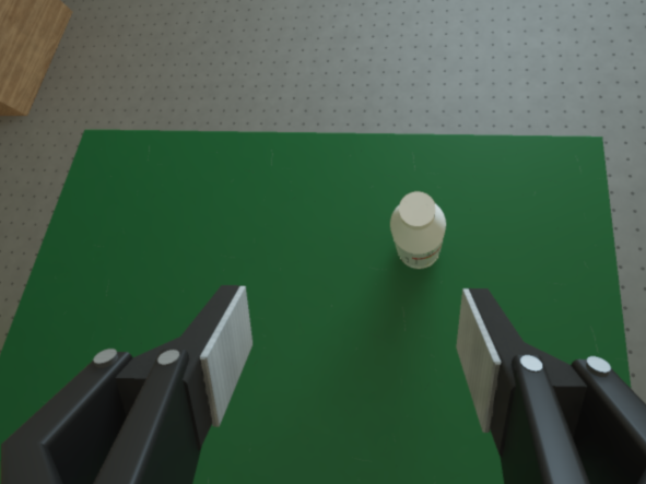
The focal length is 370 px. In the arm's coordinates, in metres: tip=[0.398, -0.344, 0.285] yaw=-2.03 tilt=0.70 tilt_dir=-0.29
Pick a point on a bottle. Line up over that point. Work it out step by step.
Bottle: pixel (418, 233)
Going straight down, the gripper lands at: (401, 324)
Error right in the image ≈ 0.023 m
Error up in the image ≈ 0.075 m
Image right, in the arm's axes = (cos(yaw), sin(yaw)) = (cos(-2.03), sin(-2.03)) = (-0.443, -0.896)
Image up, in the arm's axes = (-sin(yaw), cos(yaw)) = (0.896, -0.443)
Move = error right × image right + error up × image up = 0.023 × (-0.443, -0.896) + 0.075 × (0.896, -0.443) = (0.057, -0.054) m
Target = tip + move = (0.398, -0.344) + (0.057, -0.054) = (0.455, -0.398) m
Length of the move = √(0.057² + (-0.054)²) = 0.079 m
Lined up to begin with (within 0.02 m)? 0.079 ≥ 0.02, so no
